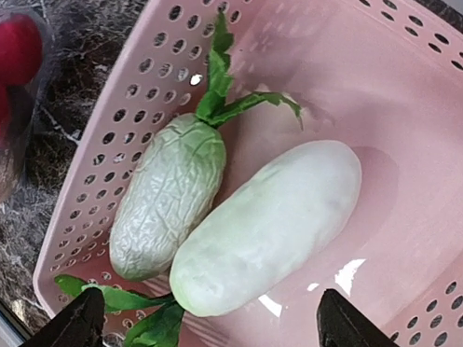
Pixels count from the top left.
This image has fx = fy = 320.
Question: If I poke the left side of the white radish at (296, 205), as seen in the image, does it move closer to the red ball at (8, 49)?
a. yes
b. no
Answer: b

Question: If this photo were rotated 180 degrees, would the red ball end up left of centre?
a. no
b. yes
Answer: a

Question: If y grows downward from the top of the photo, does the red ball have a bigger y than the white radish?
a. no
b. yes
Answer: a

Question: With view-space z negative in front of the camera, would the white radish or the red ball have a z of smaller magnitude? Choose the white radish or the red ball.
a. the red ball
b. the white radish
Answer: b

